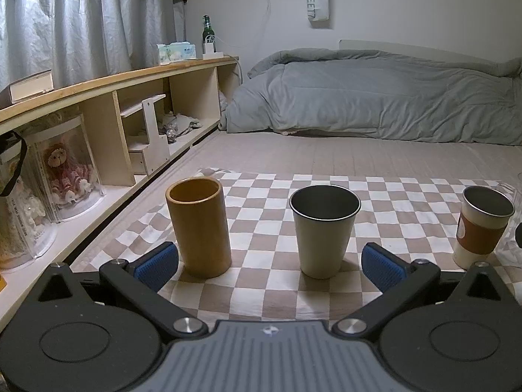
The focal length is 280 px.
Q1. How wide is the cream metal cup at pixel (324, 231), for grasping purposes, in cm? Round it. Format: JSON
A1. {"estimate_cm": 7}

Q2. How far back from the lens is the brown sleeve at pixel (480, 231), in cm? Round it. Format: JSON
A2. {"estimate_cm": 28}

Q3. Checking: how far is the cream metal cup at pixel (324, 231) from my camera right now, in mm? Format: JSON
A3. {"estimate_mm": 294}

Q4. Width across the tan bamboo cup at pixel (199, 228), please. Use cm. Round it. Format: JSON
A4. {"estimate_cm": 7}

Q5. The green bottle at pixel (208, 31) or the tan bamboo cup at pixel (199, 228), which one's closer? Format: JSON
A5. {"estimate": "tan bamboo cup"}

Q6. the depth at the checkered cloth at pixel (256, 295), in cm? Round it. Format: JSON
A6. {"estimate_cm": 32}

